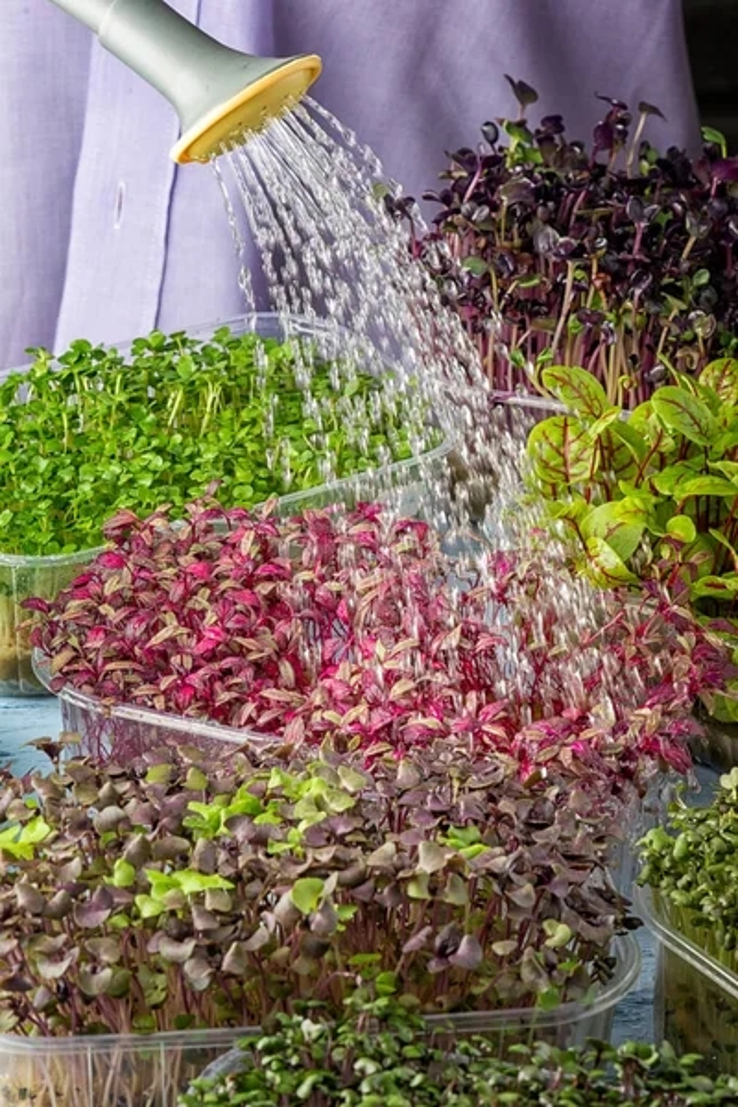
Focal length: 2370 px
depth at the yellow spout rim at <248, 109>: 59.0 cm
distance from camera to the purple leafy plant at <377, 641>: 64.3 cm
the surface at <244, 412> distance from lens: 83.9 cm
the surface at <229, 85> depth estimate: 58.3 cm
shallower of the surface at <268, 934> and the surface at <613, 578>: the surface at <268, 934>
